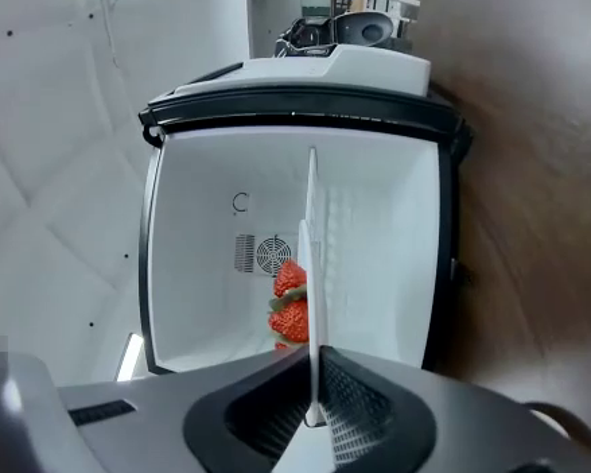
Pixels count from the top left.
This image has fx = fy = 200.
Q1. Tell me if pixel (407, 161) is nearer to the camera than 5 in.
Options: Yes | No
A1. No

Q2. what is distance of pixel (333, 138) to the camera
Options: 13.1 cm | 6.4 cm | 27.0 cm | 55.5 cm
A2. 27.0 cm

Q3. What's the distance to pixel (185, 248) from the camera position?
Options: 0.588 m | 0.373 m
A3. 0.373 m

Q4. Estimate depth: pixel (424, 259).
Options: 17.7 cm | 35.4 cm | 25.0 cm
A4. 25.0 cm

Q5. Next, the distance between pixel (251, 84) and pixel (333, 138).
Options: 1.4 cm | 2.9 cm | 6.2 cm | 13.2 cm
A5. 13.2 cm

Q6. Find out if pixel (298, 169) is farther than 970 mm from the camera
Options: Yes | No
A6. No

